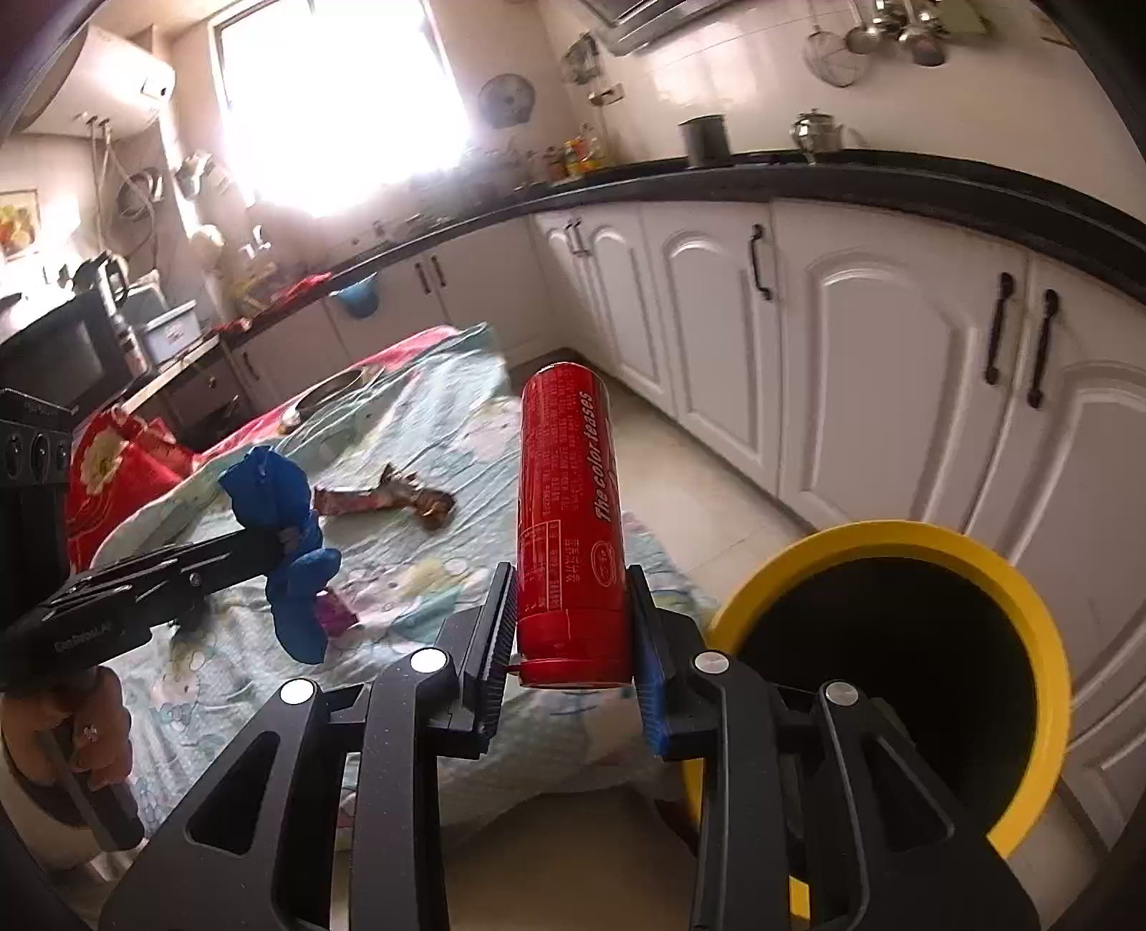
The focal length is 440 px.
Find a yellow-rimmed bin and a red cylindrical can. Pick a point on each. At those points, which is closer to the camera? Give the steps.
Yellow-rimmed bin: at (909, 612), depth ≈ 26.2 cm
Red cylindrical can: at (574, 642), depth ≈ 8.8 cm
Comparison: 8.8 < 26.2
Answer: red cylindrical can
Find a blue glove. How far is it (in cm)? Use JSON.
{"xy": [268, 489], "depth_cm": 13.9}
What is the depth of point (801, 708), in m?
0.067
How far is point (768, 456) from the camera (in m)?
0.840
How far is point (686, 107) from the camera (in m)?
1.114
